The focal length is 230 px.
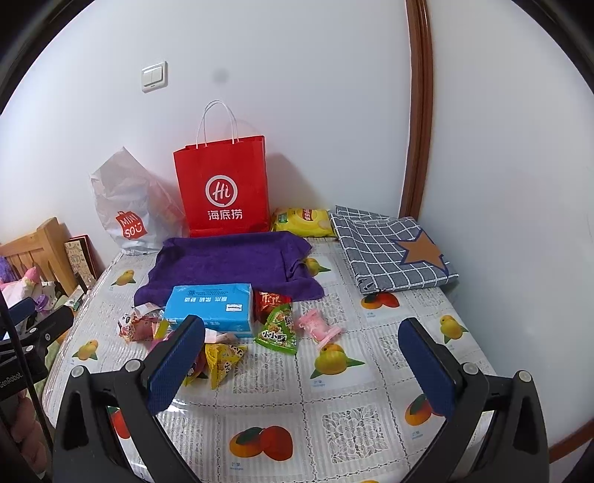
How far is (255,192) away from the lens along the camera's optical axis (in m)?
0.540

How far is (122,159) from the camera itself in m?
0.404

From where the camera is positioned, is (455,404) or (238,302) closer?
(455,404)

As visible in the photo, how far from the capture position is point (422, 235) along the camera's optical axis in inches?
23.45

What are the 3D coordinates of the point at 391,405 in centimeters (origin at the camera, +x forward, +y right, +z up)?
(25.8, 12.9, -22.0)

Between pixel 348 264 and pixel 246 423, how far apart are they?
41.5 cm

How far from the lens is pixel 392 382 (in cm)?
28.9

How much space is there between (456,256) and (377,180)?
35.0cm

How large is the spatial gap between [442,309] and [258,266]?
0.430 meters

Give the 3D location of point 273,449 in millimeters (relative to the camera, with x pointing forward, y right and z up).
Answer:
(212, -37, -253)

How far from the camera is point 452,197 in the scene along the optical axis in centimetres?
51.7

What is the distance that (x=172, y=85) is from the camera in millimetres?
448

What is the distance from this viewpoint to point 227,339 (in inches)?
13.05

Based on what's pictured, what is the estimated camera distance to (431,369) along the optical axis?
70 millimetres

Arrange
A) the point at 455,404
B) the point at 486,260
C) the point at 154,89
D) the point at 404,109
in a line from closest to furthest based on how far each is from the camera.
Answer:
the point at 455,404, the point at 486,260, the point at 154,89, the point at 404,109

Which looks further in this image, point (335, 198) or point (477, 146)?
point (335, 198)

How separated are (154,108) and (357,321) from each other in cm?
78.1
